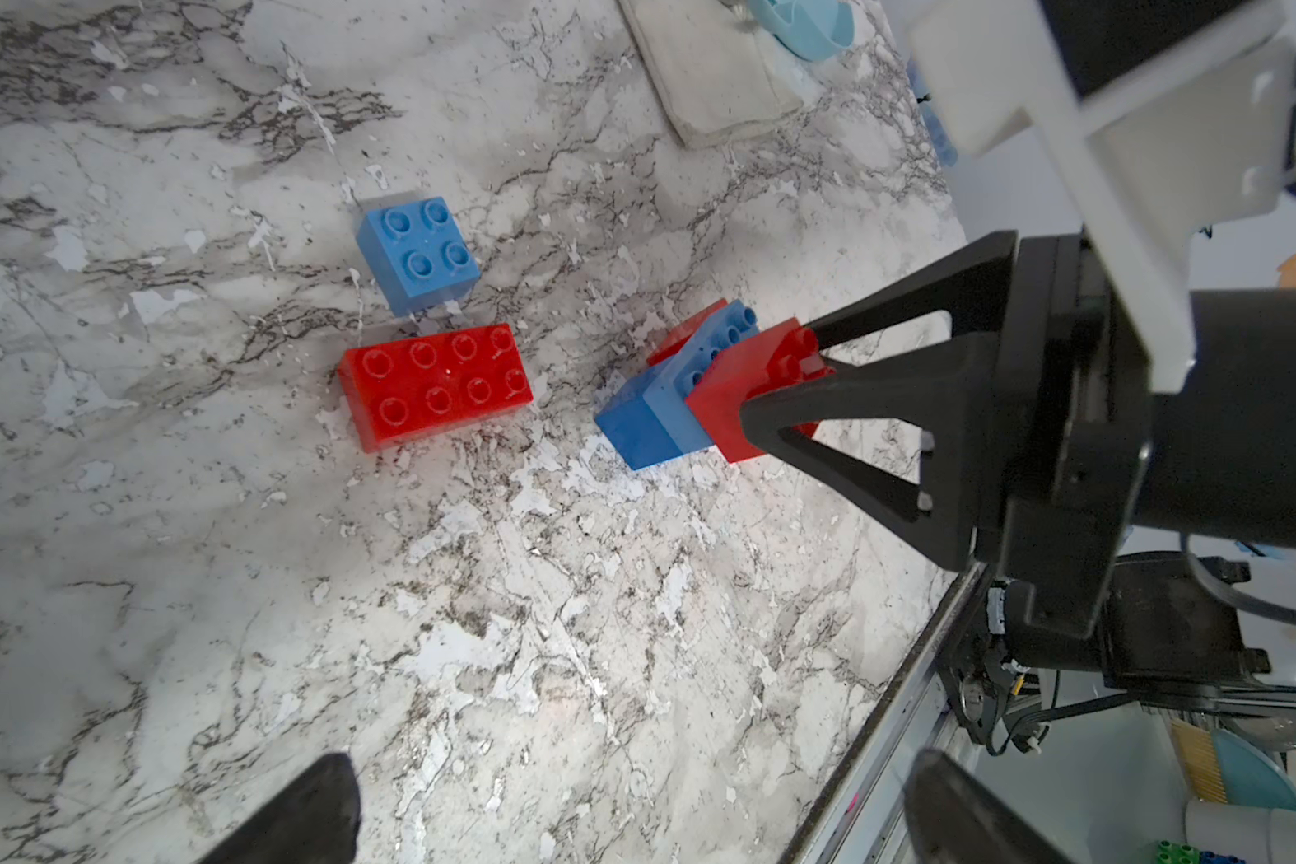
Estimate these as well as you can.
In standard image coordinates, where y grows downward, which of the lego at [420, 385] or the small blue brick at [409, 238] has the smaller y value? The small blue brick
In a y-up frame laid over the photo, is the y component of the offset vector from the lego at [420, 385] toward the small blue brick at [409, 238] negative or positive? Positive
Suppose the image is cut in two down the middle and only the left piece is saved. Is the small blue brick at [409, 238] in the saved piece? Yes
